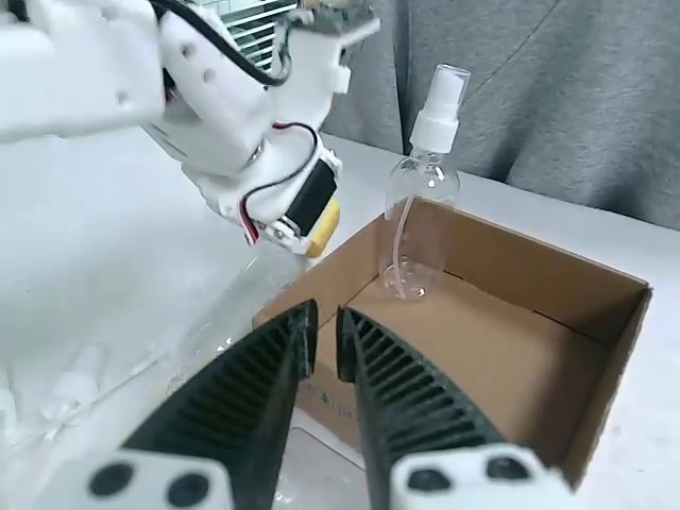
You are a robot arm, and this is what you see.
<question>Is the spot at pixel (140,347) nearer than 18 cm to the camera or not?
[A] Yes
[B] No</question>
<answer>[B]</answer>
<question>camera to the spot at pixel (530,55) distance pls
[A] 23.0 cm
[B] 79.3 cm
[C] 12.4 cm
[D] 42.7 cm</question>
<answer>[D]</answer>
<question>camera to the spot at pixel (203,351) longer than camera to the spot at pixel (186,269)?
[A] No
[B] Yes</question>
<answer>[A]</answer>
